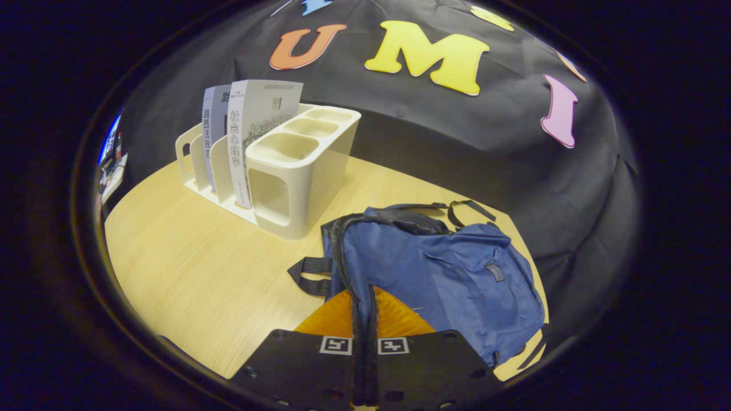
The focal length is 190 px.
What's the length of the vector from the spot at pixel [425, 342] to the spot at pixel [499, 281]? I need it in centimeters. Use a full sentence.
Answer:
The vector from the spot at pixel [425, 342] to the spot at pixel [499, 281] has a length of 26.8 cm.
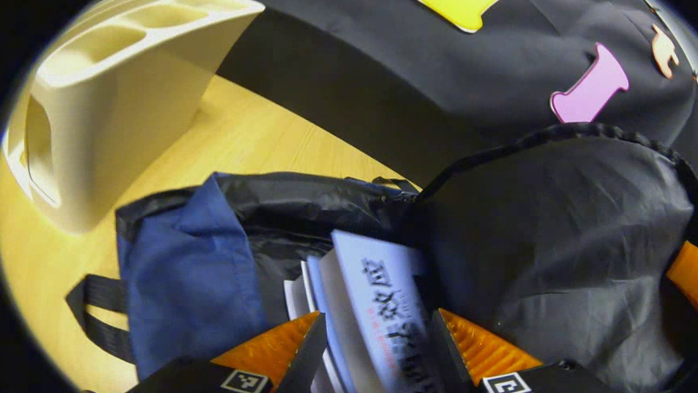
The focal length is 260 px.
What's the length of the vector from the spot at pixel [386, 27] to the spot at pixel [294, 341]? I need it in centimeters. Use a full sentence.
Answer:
The vector from the spot at pixel [386, 27] to the spot at pixel [294, 341] has a length of 49.3 cm.
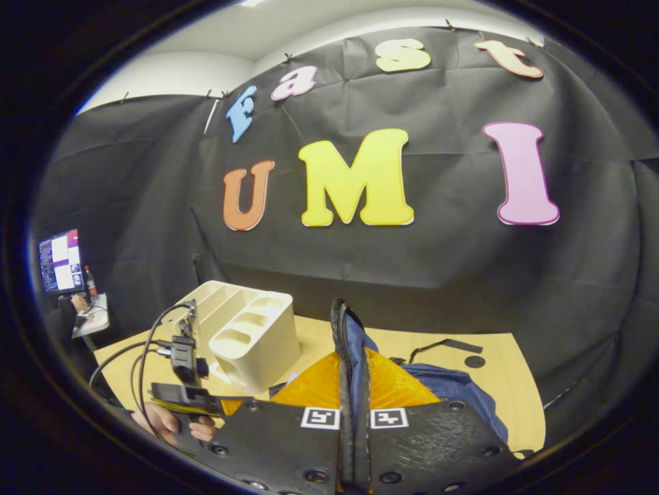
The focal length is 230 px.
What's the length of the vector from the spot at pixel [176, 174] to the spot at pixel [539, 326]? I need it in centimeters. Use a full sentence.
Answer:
The vector from the spot at pixel [176, 174] to the spot at pixel [539, 326] has a length of 180.7 cm.
